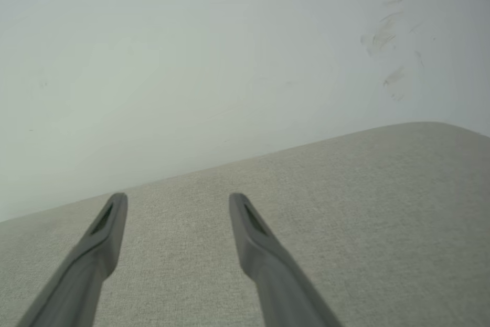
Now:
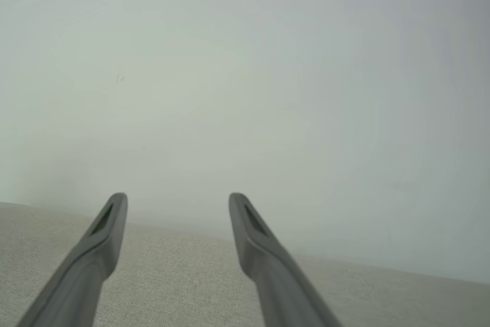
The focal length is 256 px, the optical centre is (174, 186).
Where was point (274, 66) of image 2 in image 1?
[160, 27]
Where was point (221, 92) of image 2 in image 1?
[129, 63]
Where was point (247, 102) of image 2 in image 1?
[152, 64]
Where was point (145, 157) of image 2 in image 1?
[94, 141]
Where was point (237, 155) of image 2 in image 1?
[163, 109]
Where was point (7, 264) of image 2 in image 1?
[17, 253]
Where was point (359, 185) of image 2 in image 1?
[260, 96]
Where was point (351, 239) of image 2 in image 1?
[273, 140]
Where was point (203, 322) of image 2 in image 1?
[160, 224]
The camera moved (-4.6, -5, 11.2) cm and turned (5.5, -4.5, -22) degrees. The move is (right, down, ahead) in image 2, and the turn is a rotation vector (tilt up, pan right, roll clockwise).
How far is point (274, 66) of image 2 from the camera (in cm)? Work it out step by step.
Same point in image 1: (160, 27)
Lens distortion: small
With the camera's turn undone = (160, 27) rotated by (-5.5, 4.5, 22) degrees = (233, 67)
Parallax in x = 233 - 274 = -41 px
Pixels from centre = 233 - 174 = 59 px
Depth = (focal length * move right - pixels from centre * move ahead) / parallax = (256 * (-4.6) - 59 * 11.2) / (-41) = (-1177.6 - 660.8) / (-41) = -1838.4 / (-41) = 44.8 cm
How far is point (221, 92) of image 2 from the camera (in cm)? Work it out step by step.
Same point in image 1: (129, 63)
Lens distortion: small
With the camera's turn undone = (129, 63) rotated by (-5.5, 4.5, 22) degrees = (193, 88)
Parallax in x = 193 - 221 = -28 px
Pixels from centre = 193 - 174 = 19 px
Depth = (focal length * move right - pixels from centre * move ahead) / parallax = (256 * (-4.6) - 19 * 11.2) / (-28) = (-1177.6 - 212.8) / (-28) = -1390.4 / (-28) = 49.7 cm
